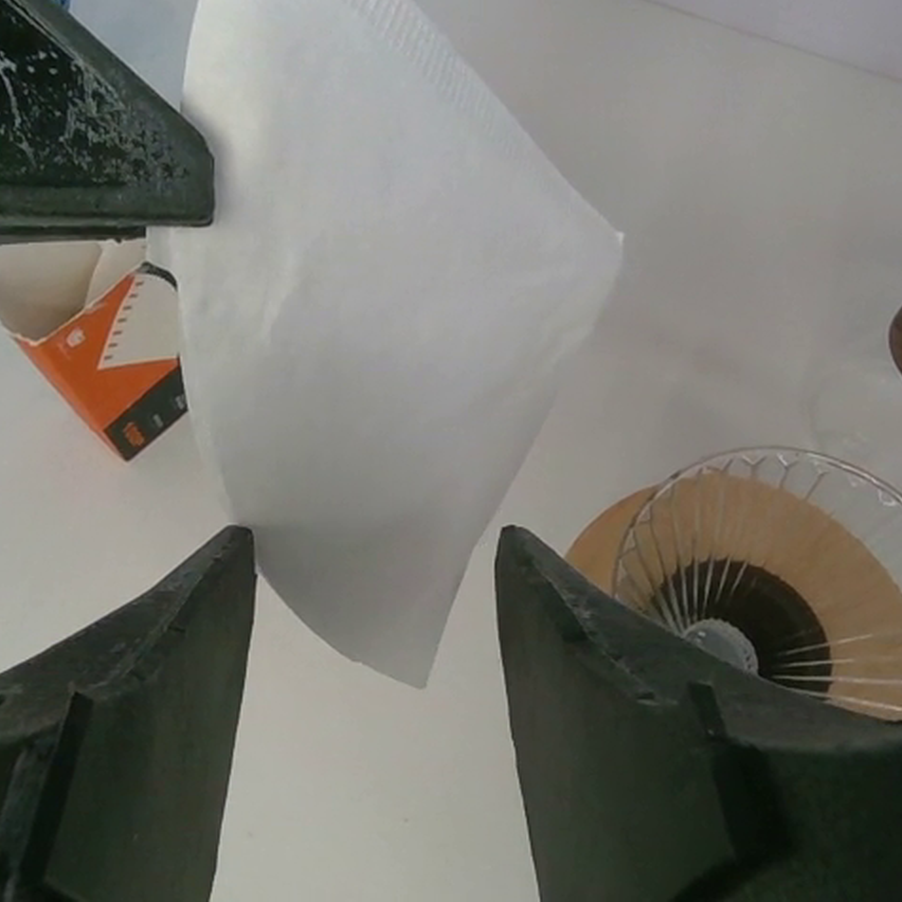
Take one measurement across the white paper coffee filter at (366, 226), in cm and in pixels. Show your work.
Real size: about 8.7 cm
Endpoints: (231, 513), (450, 48)
Apparent size = sqrt((450 - 231)^2 + (513 - 48)^2) = 514 px
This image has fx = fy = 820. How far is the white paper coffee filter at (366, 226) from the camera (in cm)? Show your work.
Depth = focal length * real size / apparent size = 820 * 8.7 / 514 = 13.9 cm
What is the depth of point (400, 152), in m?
0.123
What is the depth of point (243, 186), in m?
0.123
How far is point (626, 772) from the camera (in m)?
0.072
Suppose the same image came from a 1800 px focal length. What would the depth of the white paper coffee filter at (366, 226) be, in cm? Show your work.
Depth = focal length * real size / apparent size = 1800 * 8.7 / 514 = 30.5 cm
